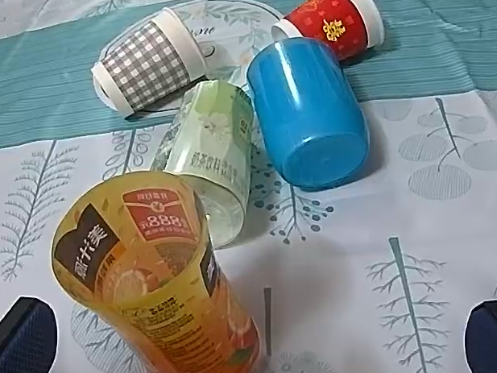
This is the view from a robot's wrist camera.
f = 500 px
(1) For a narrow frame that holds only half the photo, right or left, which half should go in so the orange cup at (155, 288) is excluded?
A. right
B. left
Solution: A.
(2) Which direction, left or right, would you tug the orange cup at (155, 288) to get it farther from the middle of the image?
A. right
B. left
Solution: B.
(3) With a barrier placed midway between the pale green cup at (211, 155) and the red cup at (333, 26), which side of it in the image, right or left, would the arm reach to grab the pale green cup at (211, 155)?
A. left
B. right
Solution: A.
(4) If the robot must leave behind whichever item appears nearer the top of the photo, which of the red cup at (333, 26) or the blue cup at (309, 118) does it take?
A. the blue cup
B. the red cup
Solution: A.
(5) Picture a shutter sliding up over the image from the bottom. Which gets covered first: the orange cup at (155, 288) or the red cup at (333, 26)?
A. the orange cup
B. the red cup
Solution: A.
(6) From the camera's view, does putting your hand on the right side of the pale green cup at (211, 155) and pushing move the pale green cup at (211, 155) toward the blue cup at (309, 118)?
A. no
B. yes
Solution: A.
